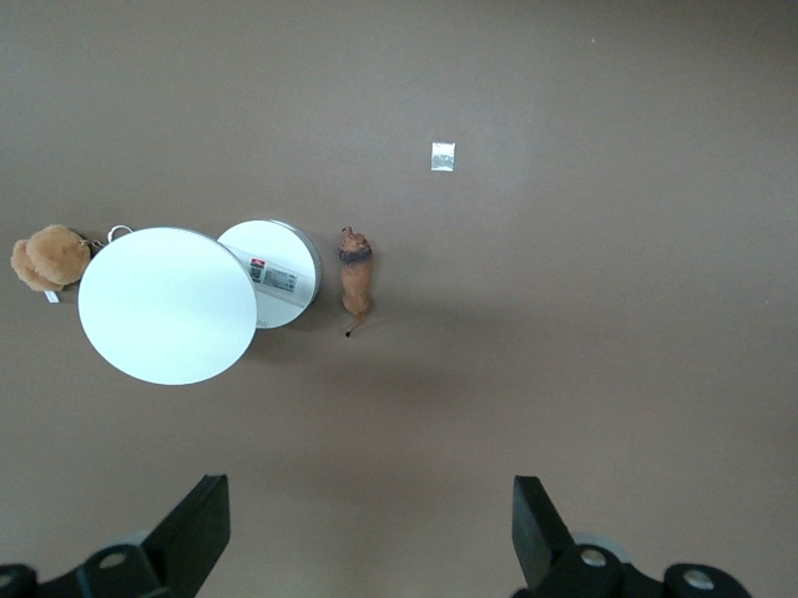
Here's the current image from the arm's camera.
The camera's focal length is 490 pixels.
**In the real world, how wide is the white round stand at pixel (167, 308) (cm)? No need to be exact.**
Approx. 12 cm.

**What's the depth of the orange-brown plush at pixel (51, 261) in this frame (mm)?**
Approx. 508 mm.

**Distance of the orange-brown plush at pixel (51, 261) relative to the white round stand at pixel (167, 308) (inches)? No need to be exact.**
Approx. 11 in.

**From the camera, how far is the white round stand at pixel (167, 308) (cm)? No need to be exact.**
Approx. 34 cm.

